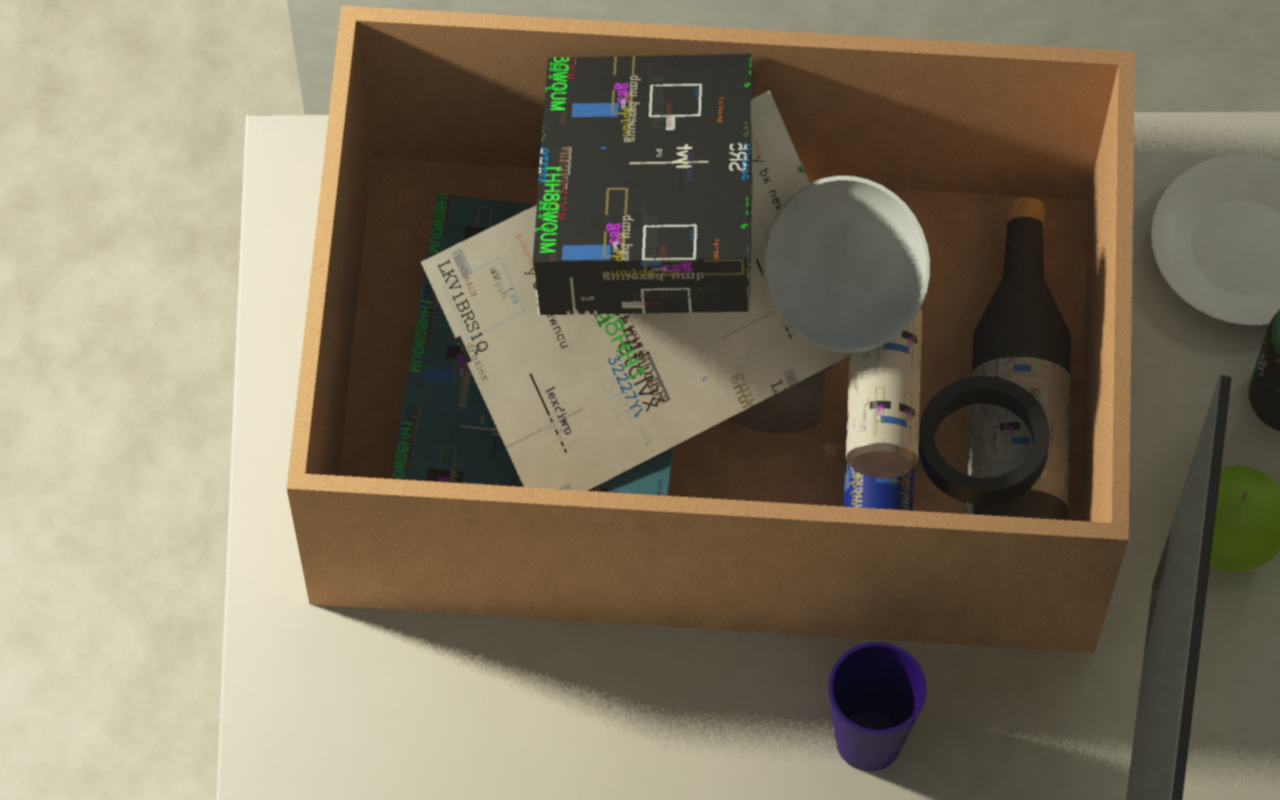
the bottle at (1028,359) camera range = 9.7 feet.
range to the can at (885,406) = 9.4 feet.
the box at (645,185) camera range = 9.3 feet.
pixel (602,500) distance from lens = 9.1 feet.
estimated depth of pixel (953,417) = 9.9 feet.
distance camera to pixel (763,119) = 9.6 feet.
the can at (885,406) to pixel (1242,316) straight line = 1.2 feet.
